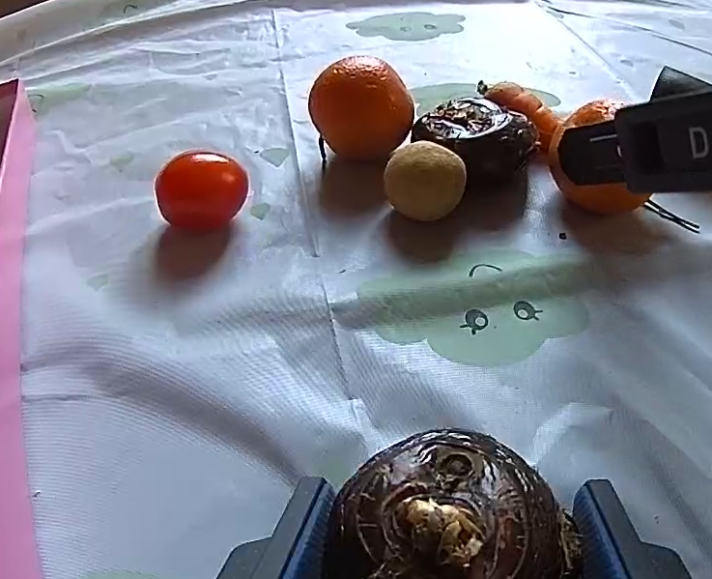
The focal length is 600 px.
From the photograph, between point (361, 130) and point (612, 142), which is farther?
point (361, 130)

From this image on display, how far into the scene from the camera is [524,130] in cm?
19.3

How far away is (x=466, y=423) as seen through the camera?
0.134m

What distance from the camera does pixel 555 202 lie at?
0.194 m

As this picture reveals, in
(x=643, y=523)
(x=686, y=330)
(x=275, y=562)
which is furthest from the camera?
(x=686, y=330)

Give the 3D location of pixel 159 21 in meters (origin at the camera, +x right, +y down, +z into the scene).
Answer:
(-0.128, -0.167, 0.332)

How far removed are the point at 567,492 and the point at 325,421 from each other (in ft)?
0.190

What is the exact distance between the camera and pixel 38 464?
13.1cm

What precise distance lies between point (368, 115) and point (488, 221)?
5.6 centimetres

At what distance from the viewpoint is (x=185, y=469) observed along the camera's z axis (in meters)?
0.129

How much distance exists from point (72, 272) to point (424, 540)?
146mm

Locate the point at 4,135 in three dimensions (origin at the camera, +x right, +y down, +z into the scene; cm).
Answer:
(-16.6, -7.3, 23.5)

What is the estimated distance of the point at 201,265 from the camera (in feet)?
0.590

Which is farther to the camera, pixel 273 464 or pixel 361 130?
pixel 361 130

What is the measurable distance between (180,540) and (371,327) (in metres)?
0.074

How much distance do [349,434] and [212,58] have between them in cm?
23.2

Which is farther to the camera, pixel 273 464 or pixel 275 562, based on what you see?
pixel 273 464

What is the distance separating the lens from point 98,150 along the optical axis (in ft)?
0.773

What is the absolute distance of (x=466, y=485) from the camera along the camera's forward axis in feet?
0.333

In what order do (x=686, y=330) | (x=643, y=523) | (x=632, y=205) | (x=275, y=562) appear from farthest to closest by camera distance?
1. (x=632, y=205)
2. (x=686, y=330)
3. (x=643, y=523)
4. (x=275, y=562)

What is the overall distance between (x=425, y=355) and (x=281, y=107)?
0.146m

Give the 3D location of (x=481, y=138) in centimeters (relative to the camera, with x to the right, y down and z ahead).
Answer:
(4.0, -5.0, 18.8)

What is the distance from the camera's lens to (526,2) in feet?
1.121
